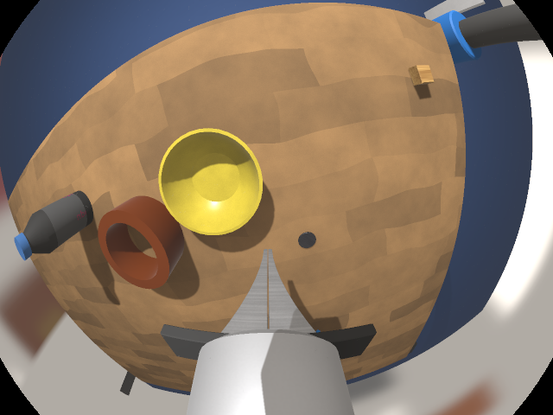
Let me know the depth of the coin at 307,239. Report lengths in cm. Digits only.
22.6
Which is more close to camera, point 486,214 or the block at 421,74?
block at 421,74
Do you think point 175,116 or point 126,284 is closer to the camera?
point 175,116
Which one's nearer, point 289,109 or point 316,249?
point 289,109
What's the z-distance of the bowl at 210,181 from the camera (cm)? Digits only.
19.3
Please estimate how far the bowl at 210,181 lies from point 459,137. Report lengths in cm. Digits only.
34.8
Compute the depth of the bottle at 66,225 in camera coordinates. Report lengths in cm. Digits only.
14.4
If I drew a straight line from the bottle at 66,225 to the coin at 307,239, how long would it be (cm)? Digits only.
31.5
